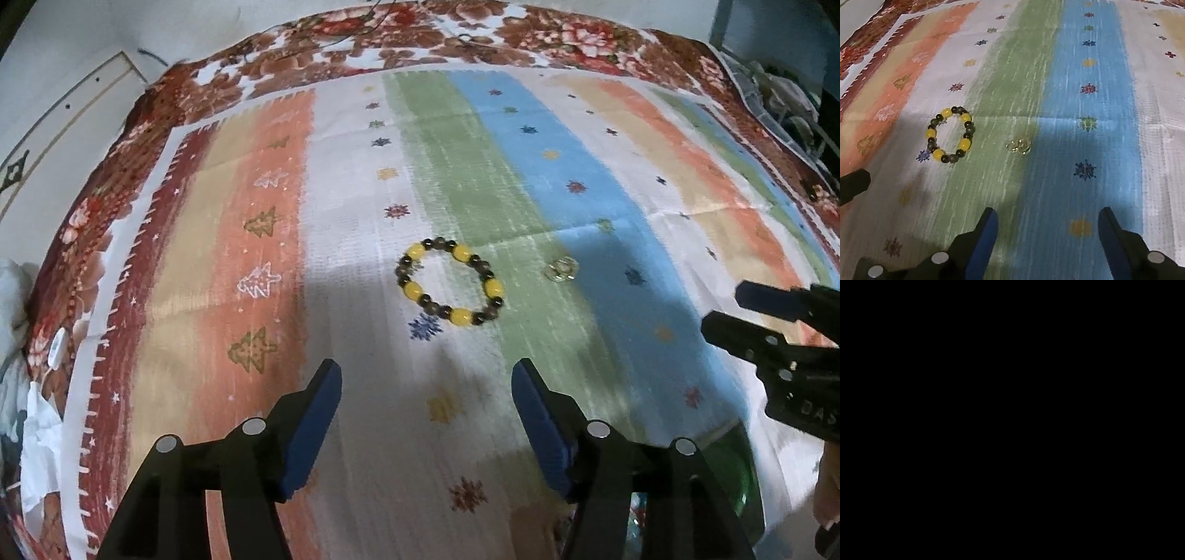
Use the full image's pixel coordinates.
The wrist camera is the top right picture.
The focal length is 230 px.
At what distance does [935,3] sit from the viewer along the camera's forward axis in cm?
64.4

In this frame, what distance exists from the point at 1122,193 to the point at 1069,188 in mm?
53

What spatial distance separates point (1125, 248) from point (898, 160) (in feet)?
0.929

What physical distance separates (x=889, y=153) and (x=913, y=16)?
21.75 inches

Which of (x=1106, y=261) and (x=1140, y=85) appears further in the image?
(x=1140, y=85)

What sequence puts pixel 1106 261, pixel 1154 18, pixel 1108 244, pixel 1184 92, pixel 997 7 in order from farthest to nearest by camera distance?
pixel 997 7, pixel 1154 18, pixel 1184 92, pixel 1106 261, pixel 1108 244

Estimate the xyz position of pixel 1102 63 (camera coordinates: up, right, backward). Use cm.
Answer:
(11.6, 12.8, -31.0)

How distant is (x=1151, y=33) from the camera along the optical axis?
0.348 m

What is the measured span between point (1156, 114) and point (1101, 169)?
107 mm

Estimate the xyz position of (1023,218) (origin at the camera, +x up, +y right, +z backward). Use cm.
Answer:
(-7.3, 0.9, -20.5)

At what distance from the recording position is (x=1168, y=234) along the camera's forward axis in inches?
6.35

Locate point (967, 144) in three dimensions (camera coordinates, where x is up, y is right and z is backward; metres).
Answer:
(-0.004, -0.052, -0.262)

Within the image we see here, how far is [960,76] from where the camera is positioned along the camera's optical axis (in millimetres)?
354

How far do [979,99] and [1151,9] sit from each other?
1.527 feet

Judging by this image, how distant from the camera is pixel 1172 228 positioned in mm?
163

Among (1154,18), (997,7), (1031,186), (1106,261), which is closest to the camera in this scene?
(1106,261)

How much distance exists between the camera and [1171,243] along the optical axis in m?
0.155

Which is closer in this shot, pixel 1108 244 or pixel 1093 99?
pixel 1108 244

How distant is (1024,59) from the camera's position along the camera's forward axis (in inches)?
13.70

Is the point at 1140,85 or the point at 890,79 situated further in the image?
the point at 890,79

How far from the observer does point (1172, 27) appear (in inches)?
14.04

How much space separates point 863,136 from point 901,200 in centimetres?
16.5

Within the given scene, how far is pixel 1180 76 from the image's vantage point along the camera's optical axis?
0.889ft
